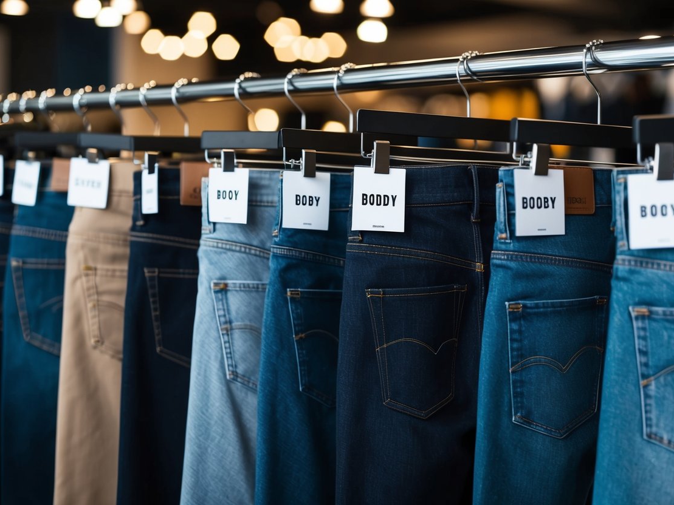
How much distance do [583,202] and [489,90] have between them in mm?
3803

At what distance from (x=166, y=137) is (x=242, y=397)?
62 centimetres

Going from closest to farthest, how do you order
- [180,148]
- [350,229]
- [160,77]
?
1. [350,229]
2. [180,148]
3. [160,77]

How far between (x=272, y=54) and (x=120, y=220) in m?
4.54

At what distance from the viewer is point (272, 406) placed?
49.1 inches

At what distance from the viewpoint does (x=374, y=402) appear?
1.13 meters

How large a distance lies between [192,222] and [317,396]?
1.57ft

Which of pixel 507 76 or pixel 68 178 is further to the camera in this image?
pixel 68 178

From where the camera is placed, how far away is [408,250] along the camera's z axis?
1123 millimetres

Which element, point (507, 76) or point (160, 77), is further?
point (160, 77)

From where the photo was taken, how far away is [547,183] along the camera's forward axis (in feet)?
3.43

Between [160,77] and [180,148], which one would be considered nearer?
[180,148]

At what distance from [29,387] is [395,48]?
4.35 m

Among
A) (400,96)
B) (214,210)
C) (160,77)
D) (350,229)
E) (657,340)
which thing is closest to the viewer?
(657,340)

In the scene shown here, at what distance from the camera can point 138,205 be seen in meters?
1.52

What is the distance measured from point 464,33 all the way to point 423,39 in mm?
336

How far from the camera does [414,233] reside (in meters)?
1.13

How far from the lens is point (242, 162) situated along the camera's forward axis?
145cm

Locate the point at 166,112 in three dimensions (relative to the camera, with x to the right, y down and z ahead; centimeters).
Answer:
(-146, -120, 639)

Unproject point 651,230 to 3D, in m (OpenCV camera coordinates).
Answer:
(0.38, -0.03, 0.90)

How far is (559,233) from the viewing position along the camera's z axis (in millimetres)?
1048

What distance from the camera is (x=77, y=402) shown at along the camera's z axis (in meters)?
1.61

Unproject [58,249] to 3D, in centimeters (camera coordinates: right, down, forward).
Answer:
(-65, -1, 174)
